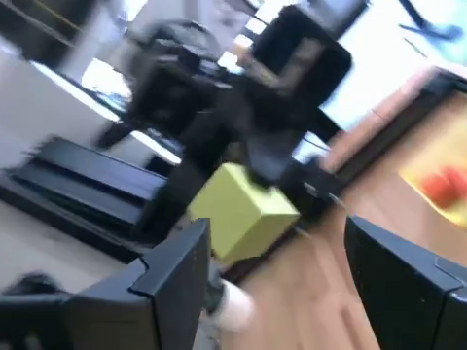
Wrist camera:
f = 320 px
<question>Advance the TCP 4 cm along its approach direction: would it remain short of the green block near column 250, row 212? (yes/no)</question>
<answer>no</answer>
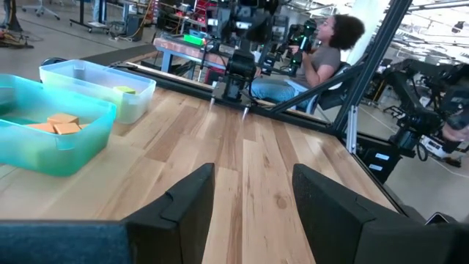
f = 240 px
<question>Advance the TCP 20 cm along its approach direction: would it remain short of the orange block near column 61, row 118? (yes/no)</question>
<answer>yes</answer>
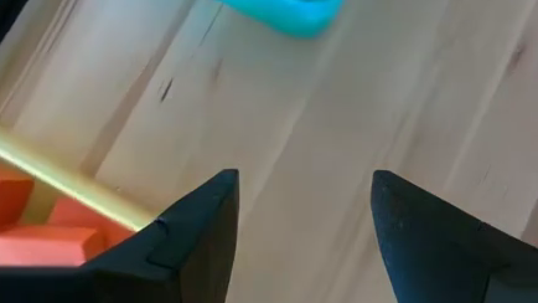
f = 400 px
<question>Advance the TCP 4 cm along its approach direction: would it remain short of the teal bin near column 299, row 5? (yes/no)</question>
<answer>yes</answer>
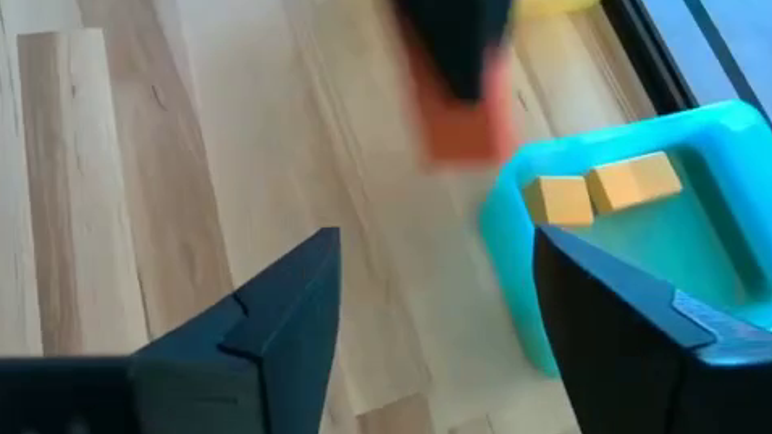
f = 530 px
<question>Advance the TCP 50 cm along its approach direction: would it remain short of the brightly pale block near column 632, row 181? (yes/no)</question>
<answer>no</answer>
